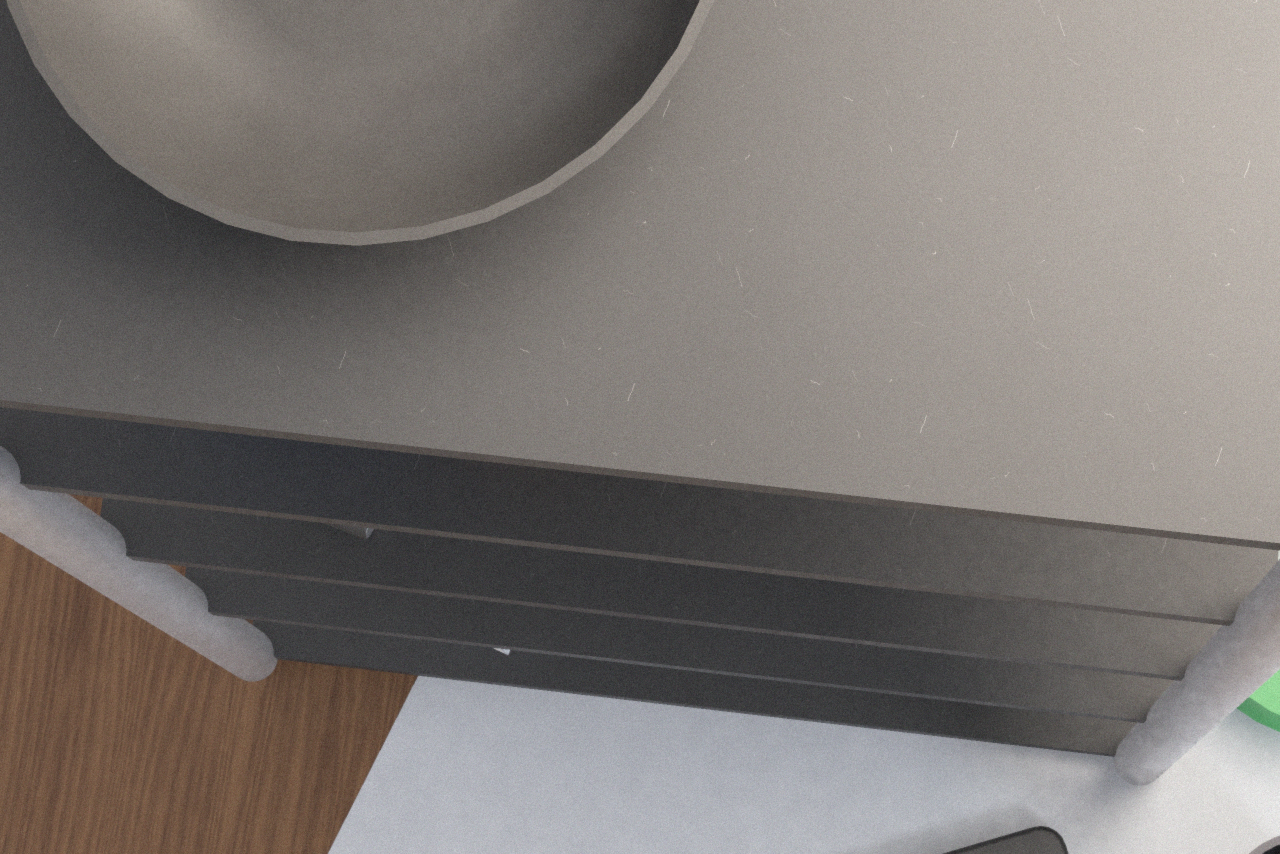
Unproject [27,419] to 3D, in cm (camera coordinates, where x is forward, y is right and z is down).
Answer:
(103.1, -16.9, -0.2)

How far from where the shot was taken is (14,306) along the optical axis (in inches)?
34.61

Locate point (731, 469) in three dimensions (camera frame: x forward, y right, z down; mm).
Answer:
(863, 21, 10)

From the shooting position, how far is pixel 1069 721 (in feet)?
4.776

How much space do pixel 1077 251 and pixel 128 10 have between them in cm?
22.8

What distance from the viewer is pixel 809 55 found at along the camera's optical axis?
2.882 feet

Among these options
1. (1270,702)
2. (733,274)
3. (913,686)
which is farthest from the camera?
(1270,702)

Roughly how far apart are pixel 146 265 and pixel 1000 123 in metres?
0.203

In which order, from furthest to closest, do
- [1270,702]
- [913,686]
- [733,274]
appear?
[1270,702] > [913,686] > [733,274]

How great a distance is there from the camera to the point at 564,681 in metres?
1.469

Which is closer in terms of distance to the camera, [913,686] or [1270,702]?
[913,686]

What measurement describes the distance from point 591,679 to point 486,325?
609 millimetres

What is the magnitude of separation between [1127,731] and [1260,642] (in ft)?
1.597

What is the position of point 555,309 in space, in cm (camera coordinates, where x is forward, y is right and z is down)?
(87.2, -2.0, -2.7)

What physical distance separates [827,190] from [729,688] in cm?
61.3

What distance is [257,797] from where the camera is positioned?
4.857 ft

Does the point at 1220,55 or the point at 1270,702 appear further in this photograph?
the point at 1270,702

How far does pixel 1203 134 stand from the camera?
0.870 m

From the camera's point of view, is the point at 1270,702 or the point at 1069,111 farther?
the point at 1270,702

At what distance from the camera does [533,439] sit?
0.867 m

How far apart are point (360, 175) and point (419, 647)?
24.75 inches

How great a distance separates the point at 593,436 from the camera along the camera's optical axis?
86.6 cm

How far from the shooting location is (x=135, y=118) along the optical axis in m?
0.857
